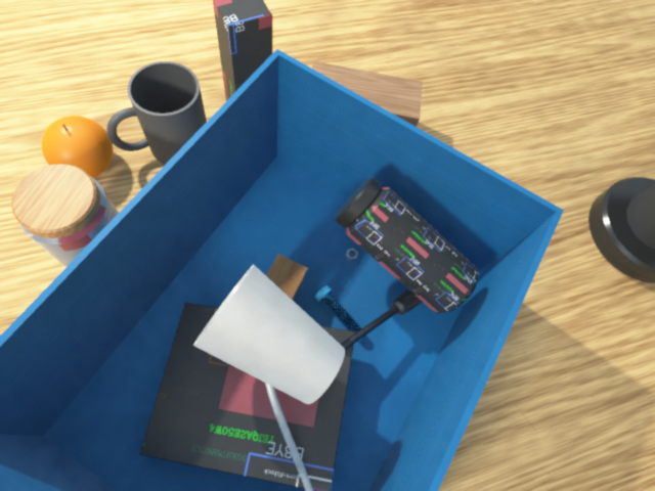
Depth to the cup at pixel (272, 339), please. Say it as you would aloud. thirty-five centimetres
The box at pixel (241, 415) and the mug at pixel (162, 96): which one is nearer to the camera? the box
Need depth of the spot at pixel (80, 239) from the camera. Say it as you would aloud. forty-two centimetres
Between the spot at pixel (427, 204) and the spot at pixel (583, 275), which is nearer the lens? the spot at pixel (427, 204)
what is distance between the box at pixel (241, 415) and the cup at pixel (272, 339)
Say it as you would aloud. thirteen centimetres
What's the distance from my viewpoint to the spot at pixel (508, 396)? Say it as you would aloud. fifty centimetres
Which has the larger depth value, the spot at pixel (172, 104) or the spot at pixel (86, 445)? the spot at pixel (172, 104)
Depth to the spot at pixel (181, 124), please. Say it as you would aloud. fifty centimetres
